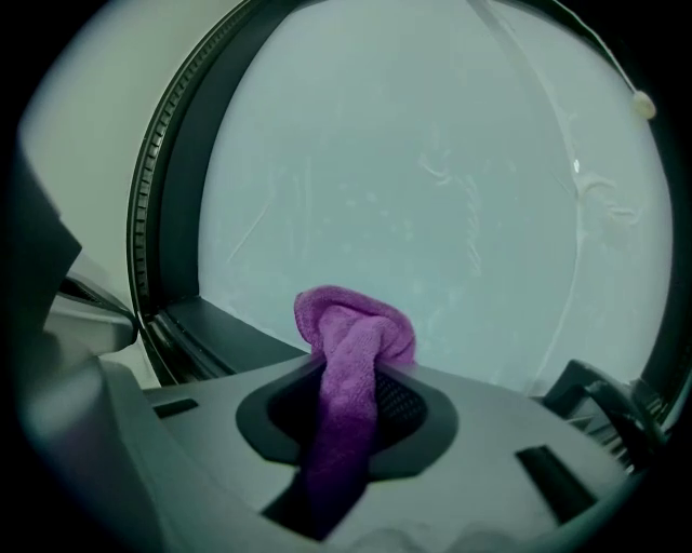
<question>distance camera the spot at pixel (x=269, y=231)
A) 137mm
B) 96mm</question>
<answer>A</answer>
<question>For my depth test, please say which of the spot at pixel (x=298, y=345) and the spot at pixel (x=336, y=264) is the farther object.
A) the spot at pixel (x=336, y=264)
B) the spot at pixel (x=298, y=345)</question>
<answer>B</answer>
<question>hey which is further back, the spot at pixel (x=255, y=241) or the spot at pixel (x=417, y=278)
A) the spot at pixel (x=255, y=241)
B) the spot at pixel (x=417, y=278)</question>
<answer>A</answer>
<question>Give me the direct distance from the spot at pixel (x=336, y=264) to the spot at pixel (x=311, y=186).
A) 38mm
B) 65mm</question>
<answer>B</answer>
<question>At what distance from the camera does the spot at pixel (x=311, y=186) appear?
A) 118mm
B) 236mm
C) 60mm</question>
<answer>A</answer>
